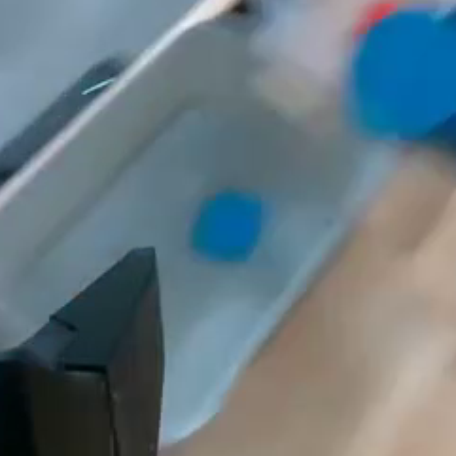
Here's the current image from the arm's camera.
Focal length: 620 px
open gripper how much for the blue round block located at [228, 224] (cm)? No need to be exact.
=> 4
